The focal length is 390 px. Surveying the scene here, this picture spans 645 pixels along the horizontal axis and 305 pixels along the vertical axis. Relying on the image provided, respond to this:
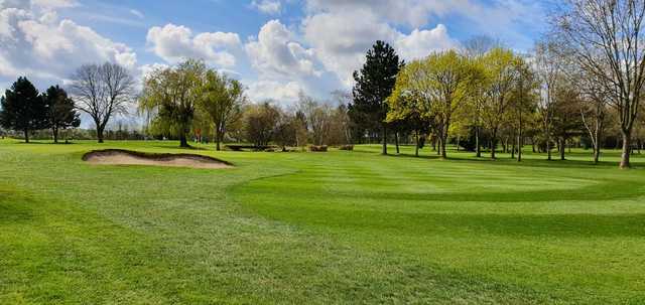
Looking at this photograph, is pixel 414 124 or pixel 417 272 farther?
pixel 414 124

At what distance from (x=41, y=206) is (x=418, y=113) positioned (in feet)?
166

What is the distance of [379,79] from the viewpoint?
58312 millimetres

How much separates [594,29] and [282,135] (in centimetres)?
5233

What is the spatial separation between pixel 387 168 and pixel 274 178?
438 inches

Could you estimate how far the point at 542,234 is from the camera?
9.25 m

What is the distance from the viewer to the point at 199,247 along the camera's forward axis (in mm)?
7352

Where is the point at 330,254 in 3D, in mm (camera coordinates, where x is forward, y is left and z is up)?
(7199, -141, -1892)

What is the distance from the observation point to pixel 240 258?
6.82m

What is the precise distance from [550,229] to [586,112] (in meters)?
50.7

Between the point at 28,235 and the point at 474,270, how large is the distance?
26.8 ft

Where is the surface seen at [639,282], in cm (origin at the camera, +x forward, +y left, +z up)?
(615, -503, -206)

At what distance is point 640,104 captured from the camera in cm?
4628

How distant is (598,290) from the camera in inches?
227

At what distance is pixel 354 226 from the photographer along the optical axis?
9.50 meters

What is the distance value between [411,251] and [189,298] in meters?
4.28

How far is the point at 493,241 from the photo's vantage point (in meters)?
8.52

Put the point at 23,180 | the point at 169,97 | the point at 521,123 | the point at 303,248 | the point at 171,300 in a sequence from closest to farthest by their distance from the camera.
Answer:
the point at 171,300
the point at 303,248
the point at 23,180
the point at 521,123
the point at 169,97

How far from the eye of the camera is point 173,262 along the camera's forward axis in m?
6.41

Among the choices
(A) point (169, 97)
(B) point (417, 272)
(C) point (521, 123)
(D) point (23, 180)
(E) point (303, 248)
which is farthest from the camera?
(A) point (169, 97)

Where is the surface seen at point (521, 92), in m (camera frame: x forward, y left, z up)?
(48.56, -24.96, 7.58)

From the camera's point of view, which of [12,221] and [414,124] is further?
[414,124]

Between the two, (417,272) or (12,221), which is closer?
(417,272)
